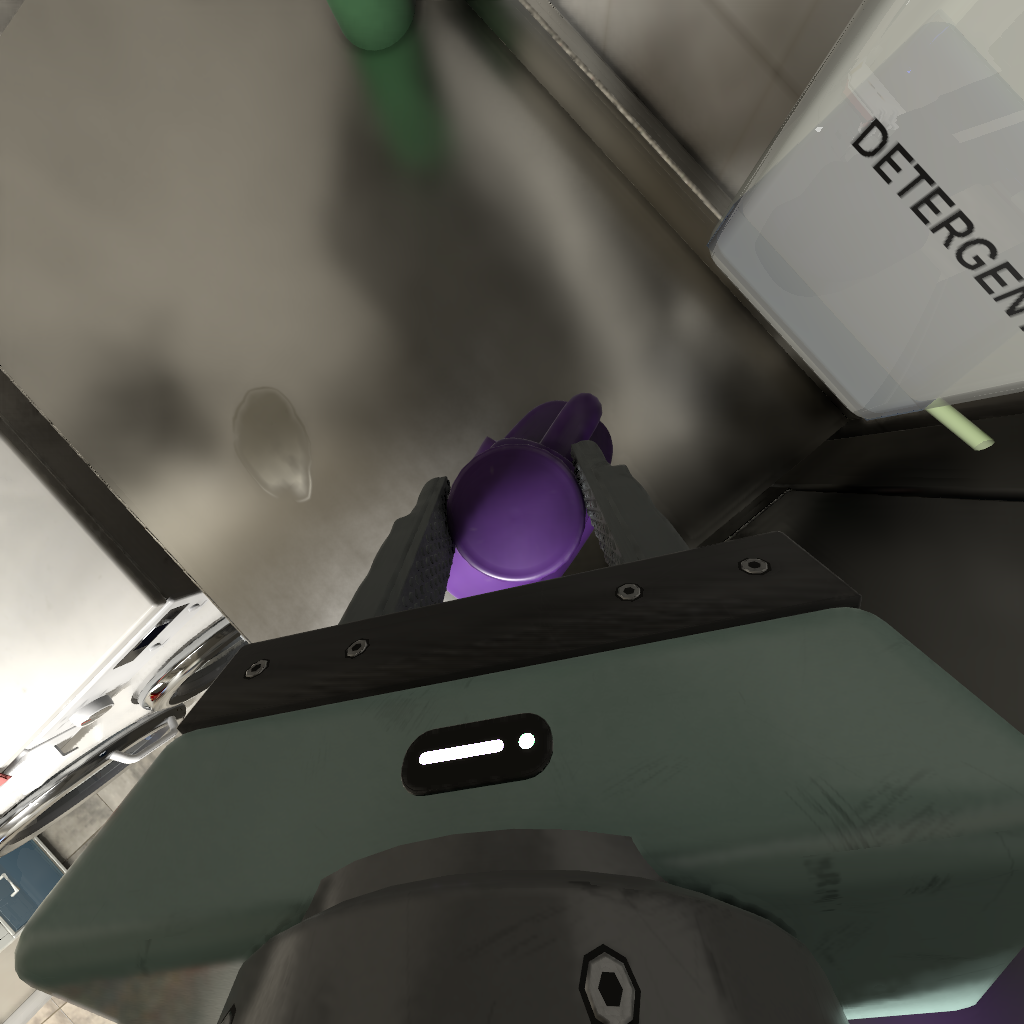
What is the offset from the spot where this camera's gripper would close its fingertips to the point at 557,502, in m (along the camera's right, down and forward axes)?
(0.017, 0.010, -0.030)

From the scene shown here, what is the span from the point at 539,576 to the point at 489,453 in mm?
53

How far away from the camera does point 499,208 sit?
16.64 inches

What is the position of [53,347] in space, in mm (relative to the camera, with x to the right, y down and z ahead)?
(-568, -204, 488)

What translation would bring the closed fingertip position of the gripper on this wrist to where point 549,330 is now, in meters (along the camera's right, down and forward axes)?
(0.040, -0.184, 0.243)

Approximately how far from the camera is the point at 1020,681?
0.494 feet

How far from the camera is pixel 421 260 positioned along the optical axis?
0.435 metres

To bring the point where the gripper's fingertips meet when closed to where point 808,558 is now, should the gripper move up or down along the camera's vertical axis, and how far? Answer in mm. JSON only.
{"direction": "down", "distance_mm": 21}

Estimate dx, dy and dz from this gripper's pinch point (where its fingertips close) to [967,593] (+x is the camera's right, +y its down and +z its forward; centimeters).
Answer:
(22.1, 5.3, 0.7)

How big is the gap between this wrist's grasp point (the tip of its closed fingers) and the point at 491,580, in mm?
71

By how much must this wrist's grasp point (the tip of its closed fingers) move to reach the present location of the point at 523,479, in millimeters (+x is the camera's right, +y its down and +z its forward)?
(4, 1, -29)

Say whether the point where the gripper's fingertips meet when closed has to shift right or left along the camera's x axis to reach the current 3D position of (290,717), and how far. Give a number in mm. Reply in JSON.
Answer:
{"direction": "left", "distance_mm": 36}

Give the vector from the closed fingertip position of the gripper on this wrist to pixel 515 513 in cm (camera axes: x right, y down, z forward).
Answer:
(0.1, 1.4, -2.8)

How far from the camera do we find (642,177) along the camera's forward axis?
0.388 m

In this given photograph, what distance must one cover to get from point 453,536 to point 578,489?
0.054 metres

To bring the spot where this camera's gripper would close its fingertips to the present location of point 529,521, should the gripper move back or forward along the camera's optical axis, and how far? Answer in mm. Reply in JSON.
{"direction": "back", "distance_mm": 28}

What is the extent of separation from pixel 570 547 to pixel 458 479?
0.052m

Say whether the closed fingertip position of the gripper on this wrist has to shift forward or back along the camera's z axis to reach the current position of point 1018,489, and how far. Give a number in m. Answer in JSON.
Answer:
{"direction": "forward", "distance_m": 0.033}

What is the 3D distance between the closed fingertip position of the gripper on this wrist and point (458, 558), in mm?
71

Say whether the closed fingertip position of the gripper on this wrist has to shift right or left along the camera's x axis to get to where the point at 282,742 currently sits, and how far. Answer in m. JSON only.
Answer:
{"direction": "left", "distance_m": 0.034}
